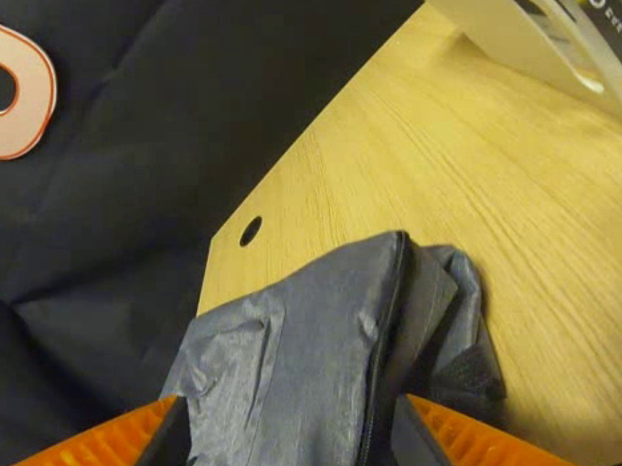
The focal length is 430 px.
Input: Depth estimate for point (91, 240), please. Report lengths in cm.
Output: About 78.5 cm from the camera.
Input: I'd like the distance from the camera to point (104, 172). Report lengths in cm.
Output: Point (104, 172) sits about 70.4 cm away.
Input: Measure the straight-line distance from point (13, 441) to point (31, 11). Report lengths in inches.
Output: Looks like 35.4 in.
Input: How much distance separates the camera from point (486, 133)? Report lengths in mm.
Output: Depth: 341 mm.
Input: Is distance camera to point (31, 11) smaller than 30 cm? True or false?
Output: False
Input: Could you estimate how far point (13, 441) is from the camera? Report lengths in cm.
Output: Roughly 59.7 cm.
